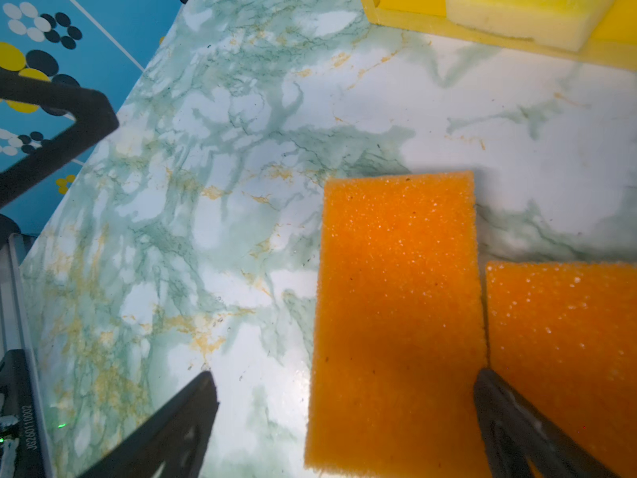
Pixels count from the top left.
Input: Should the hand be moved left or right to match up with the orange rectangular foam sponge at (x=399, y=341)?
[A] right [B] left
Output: [A] right
